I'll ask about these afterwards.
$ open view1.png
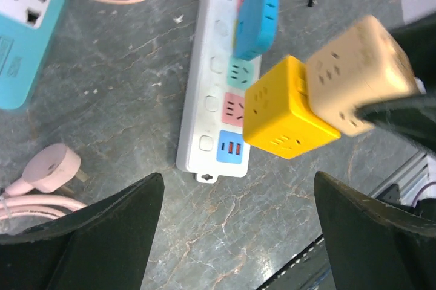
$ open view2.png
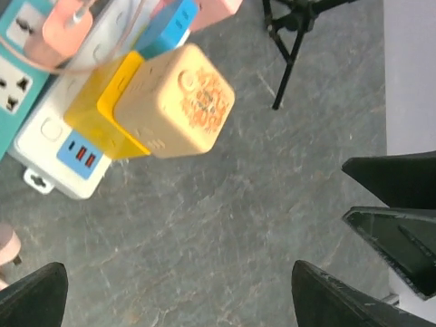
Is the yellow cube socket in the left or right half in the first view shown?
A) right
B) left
A)
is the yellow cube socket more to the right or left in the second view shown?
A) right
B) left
B)
